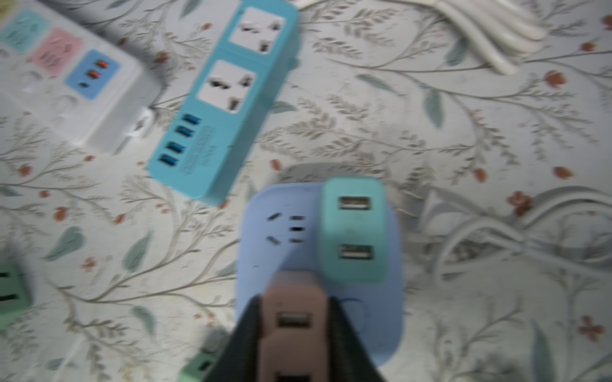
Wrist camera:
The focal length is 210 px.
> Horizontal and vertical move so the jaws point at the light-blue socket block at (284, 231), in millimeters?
5mm to the left, 5mm up.
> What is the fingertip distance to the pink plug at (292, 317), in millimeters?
16mm.
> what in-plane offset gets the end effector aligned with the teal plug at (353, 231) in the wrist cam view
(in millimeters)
24mm to the right, 34mm up.
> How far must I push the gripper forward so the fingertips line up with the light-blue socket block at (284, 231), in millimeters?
44mm.
